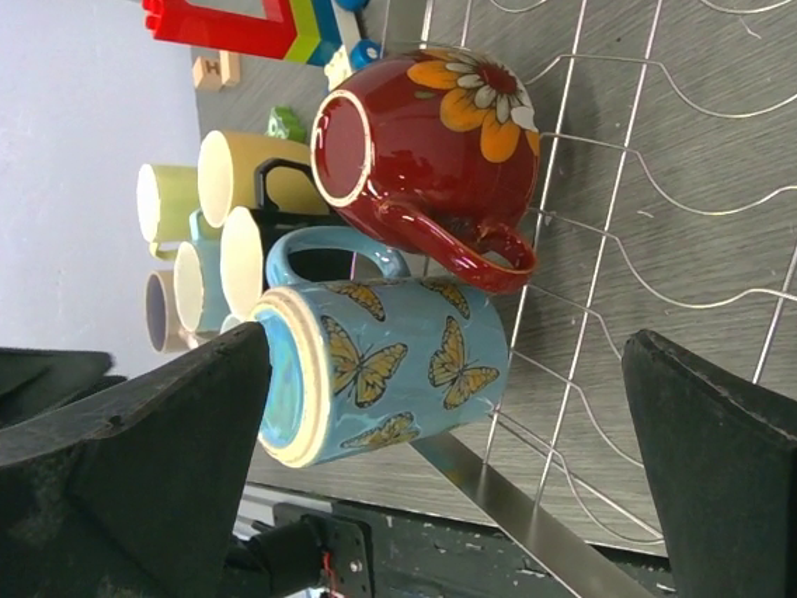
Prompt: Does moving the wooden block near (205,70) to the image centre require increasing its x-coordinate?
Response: yes

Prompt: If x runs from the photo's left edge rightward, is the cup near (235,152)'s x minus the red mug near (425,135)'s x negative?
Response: yes

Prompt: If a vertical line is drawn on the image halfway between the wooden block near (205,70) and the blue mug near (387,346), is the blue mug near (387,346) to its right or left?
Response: right

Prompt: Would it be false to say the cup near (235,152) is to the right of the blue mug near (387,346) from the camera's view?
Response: yes

